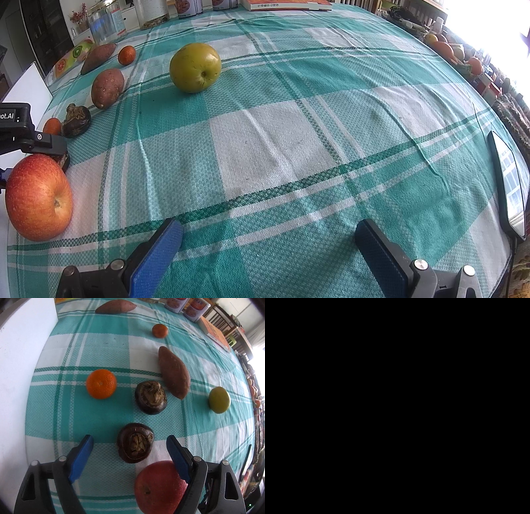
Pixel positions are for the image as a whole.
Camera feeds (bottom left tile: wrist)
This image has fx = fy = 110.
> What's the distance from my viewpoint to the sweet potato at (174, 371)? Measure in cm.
13.1 centimetres
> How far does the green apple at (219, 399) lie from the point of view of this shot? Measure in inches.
5.9 inches
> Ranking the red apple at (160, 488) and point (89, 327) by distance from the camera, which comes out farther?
point (89, 327)
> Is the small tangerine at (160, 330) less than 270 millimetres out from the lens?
yes
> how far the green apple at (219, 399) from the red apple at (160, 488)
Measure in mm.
172 millimetres
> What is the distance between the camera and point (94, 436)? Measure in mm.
116 millimetres
